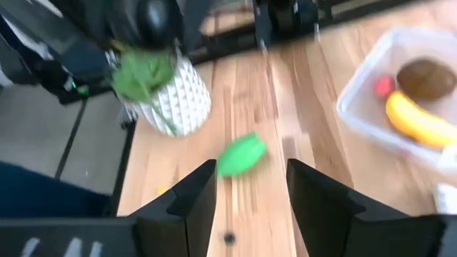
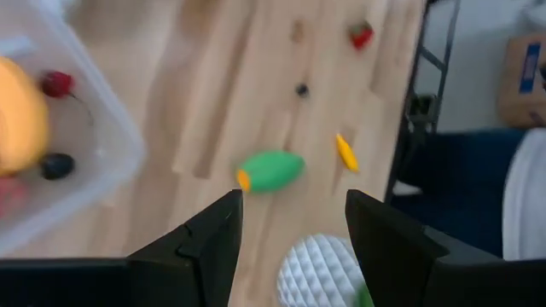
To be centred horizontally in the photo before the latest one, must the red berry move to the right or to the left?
Left
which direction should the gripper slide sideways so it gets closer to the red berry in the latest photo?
Left
